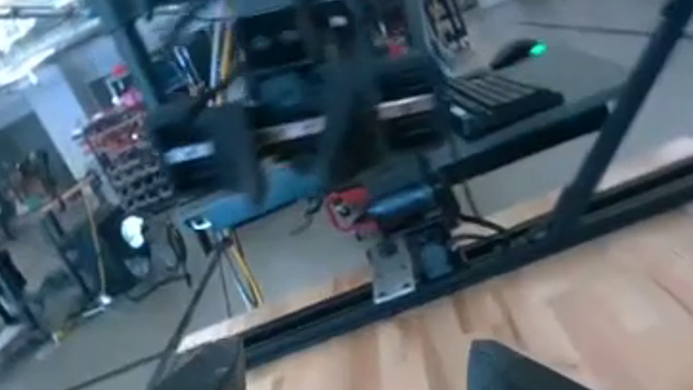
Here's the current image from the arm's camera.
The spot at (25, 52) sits 4.05 m from the camera.
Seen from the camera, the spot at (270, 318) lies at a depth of 0.83 m.
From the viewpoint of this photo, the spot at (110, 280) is 3.80 m away.
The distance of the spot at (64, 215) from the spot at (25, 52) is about 1.19 m.
